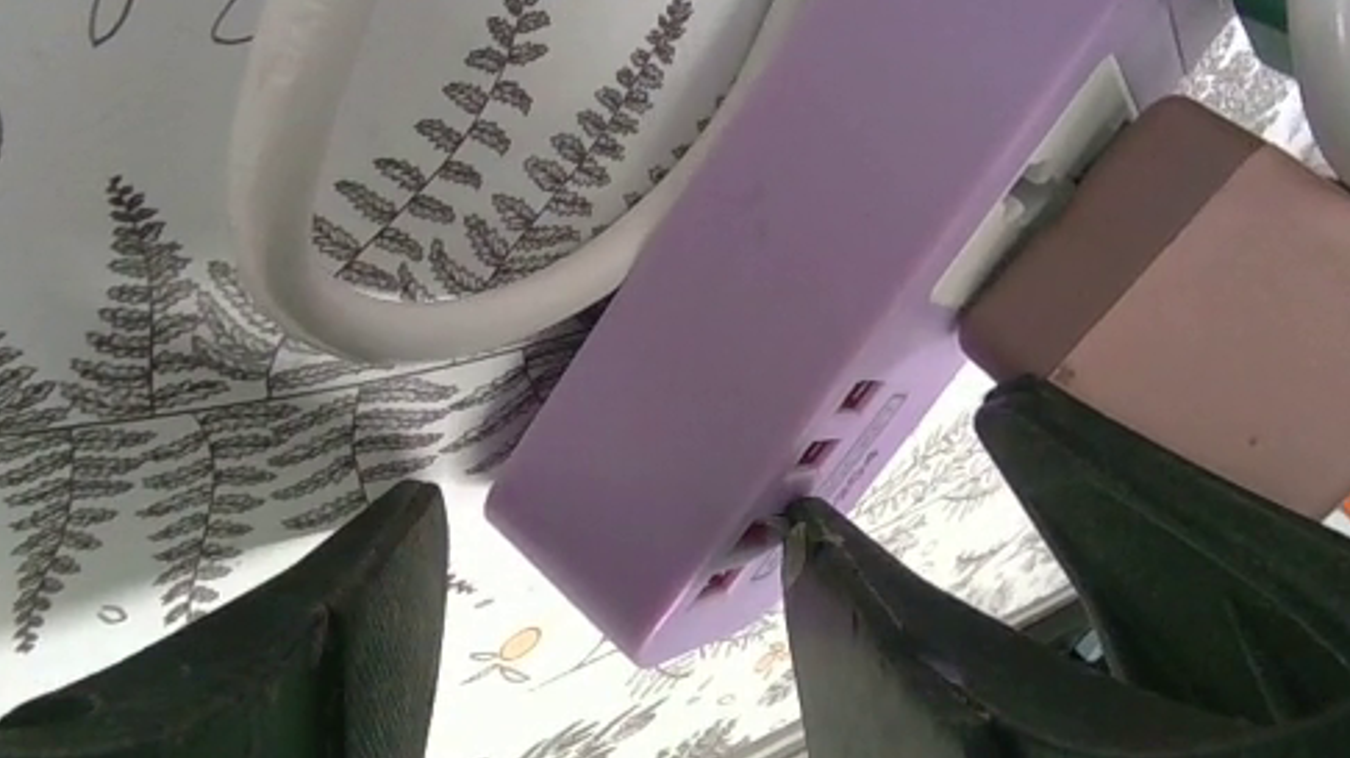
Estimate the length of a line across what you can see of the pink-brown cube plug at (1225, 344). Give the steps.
Real size ≈ 3.4 cm
Opposite edges: (1160, 443), (1334, 182)
Size in pixels = √((1334 − 1160)² + (443 − 182)²) = 314 px
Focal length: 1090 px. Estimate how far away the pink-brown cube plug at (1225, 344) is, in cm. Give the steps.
Depth = focal length × real size / size in pixels = 1090 × 3.4 / 314 = 11.8 cm
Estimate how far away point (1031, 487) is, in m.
0.134
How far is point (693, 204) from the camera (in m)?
0.132
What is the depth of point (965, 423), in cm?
27.0
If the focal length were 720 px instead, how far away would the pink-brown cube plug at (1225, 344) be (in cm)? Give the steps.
Depth = focal length × real size / size in pixels = 720 × 3.4 / 314 = 7.8 cm
